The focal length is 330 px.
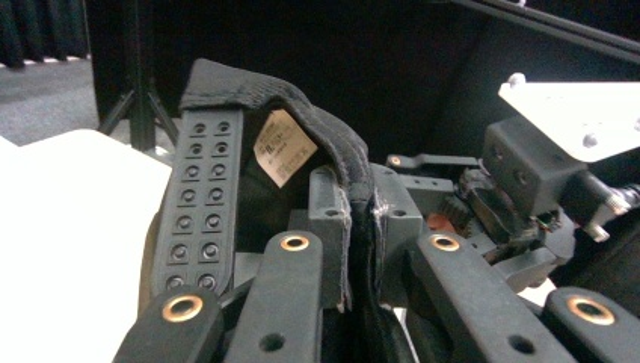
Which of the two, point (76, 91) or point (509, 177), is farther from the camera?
point (76, 91)

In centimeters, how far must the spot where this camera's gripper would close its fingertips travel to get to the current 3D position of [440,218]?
9.0

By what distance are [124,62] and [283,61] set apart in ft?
2.398

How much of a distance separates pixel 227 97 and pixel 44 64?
2743 millimetres

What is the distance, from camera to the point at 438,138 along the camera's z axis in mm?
974

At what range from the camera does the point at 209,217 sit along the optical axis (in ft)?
0.293

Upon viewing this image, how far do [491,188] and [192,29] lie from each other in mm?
1347

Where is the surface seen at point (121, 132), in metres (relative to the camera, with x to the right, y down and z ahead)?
(-0.993, -0.247, 1.628)

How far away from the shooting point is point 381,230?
0.261ft

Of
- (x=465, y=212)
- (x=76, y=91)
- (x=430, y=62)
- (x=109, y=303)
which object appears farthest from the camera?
(x=76, y=91)

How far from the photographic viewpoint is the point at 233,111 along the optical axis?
0.372 feet

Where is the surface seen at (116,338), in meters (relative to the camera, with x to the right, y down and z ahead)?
(-0.197, 0.151, 0.316)

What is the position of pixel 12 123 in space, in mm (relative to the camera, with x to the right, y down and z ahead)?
(-1459, -278, 1545)

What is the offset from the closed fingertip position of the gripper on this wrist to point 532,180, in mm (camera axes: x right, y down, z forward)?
(82, -8, 28)

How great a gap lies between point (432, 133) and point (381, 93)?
0.651ft

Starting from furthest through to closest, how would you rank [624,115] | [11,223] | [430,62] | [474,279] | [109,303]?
1. [430,62]
2. [11,223]
3. [109,303]
4. [624,115]
5. [474,279]

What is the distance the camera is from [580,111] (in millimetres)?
137

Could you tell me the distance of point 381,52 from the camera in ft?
3.140

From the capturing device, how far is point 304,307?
57 millimetres

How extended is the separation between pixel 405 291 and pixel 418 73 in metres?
0.950

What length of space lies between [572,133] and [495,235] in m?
0.056

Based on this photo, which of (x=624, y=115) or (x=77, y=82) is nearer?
(x=624, y=115)

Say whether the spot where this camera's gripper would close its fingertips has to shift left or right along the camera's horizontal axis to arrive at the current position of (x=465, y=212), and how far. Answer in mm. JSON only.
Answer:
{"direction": "right", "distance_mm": 67}

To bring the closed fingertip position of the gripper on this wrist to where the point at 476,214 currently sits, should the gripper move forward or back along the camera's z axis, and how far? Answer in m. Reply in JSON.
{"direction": "forward", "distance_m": 0.060}

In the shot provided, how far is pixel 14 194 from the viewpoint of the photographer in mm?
424

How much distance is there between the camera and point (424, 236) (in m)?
0.075

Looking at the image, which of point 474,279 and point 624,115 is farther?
point 624,115
